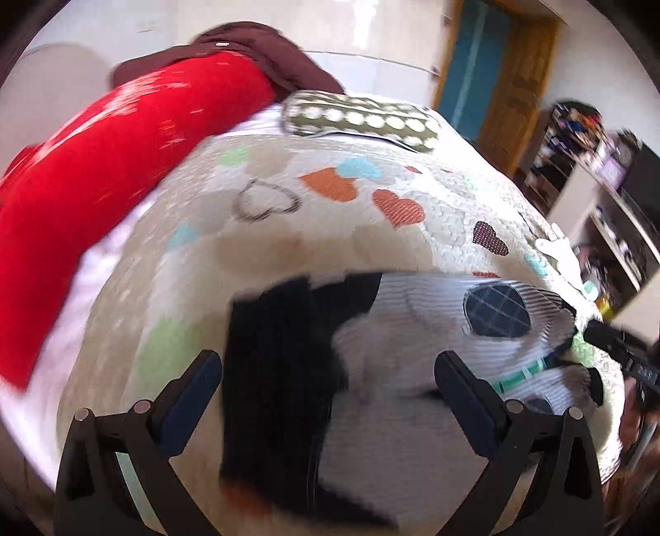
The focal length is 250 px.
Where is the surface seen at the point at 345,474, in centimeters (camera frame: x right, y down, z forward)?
(1.4, 15.8, 15.8)

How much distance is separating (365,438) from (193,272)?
0.825ft

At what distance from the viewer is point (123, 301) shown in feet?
0.759

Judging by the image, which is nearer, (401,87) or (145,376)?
(145,376)

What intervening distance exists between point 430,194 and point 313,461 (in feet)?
1.469

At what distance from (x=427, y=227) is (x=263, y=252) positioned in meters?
0.246

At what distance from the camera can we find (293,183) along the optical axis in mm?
412

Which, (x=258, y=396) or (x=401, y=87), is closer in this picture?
(x=258, y=396)

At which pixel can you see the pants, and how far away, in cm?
(396,330), 24.9 cm

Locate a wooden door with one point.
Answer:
[507,83]

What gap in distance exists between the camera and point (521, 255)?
1.152 ft

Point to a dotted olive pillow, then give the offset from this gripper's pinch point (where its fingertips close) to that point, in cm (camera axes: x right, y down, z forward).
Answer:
[363,120], offset (8.7, -41.8, 39.9)

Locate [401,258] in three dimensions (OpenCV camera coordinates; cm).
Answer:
(9.5, -2.5, 31.7)

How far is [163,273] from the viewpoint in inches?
10.33

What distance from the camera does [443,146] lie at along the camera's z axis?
0.651 meters

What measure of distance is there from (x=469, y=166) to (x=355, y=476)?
72.3cm

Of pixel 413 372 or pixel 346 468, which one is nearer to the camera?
pixel 346 468

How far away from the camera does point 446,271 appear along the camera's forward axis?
311mm

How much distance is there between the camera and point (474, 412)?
68 millimetres

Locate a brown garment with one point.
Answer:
[264, 54]

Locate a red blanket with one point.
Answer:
(103,173)

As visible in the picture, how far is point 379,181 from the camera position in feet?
1.401
